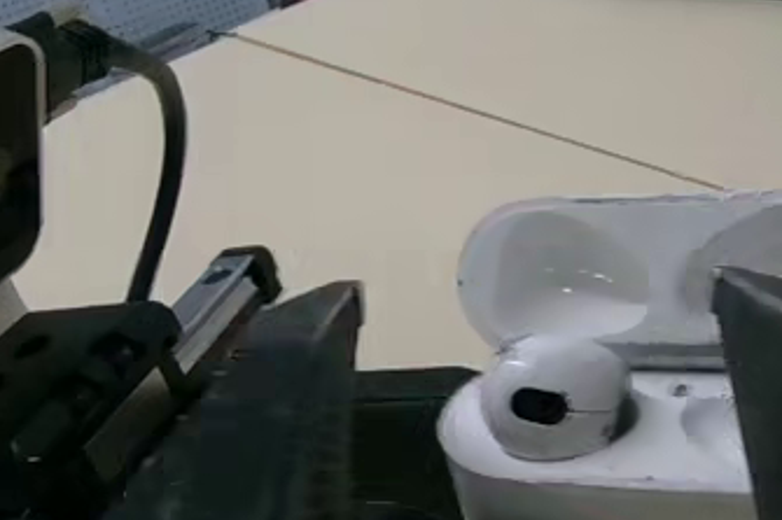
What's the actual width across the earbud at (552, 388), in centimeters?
1.7 centimeters.
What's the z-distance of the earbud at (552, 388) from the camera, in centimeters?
10.8 centimeters.
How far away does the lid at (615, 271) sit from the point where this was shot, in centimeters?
11.6 centimeters.
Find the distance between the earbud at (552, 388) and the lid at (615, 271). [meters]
0.018 meters.
